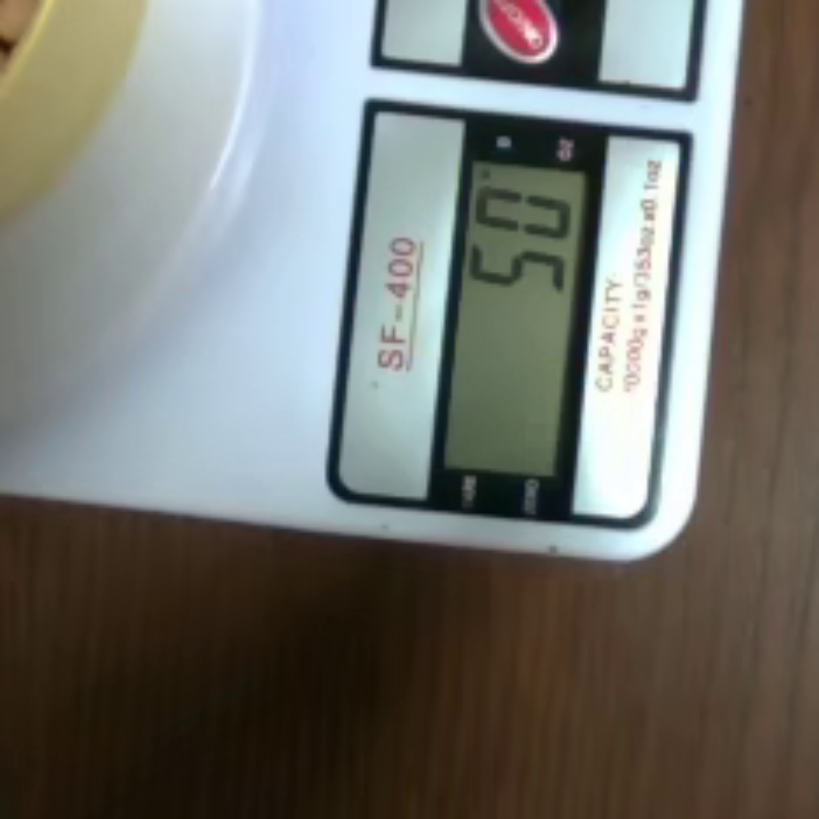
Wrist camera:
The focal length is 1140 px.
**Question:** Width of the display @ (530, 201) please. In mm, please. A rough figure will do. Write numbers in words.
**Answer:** twenty millimetres

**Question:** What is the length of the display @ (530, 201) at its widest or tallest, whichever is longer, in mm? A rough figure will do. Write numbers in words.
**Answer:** fifty-two millimetres

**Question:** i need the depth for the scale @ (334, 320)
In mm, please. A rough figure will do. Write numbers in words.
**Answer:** one hundred ninety-five millimetres

